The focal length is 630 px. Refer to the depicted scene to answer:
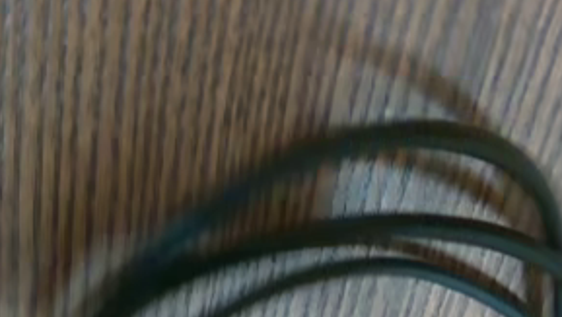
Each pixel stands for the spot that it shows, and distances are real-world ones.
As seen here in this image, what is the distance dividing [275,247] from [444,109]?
0.041m

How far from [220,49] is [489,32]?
5.0 cm

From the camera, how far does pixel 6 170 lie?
0.105 meters

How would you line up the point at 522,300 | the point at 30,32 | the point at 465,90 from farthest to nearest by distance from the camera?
the point at 522,300 → the point at 465,90 → the point at 30,32

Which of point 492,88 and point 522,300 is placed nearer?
point 492,88

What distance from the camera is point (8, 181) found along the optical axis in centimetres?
10.6

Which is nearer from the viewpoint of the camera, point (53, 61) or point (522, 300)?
point (53, 61)

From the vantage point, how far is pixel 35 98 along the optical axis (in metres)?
0.103

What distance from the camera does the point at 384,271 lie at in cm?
13.5

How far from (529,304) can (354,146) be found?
0.060 meters

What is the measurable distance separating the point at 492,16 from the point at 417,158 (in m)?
0.029

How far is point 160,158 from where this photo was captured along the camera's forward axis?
0.371ft

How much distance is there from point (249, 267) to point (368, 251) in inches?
0.97

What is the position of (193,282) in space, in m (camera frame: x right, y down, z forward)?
(-0.018, 0.025, 0.124)

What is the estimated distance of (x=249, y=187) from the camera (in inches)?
4.73

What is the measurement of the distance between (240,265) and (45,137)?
0.046 m

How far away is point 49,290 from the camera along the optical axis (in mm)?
115

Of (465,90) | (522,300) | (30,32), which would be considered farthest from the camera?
(522,300)

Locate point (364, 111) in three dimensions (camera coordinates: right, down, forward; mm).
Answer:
(15, -9, 122)

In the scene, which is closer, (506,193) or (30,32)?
(30,32)

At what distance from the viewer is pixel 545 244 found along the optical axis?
14.4cm

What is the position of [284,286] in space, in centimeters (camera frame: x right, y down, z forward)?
(0.0, 2.6, 13.0)

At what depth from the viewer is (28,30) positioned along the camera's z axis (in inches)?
3.89
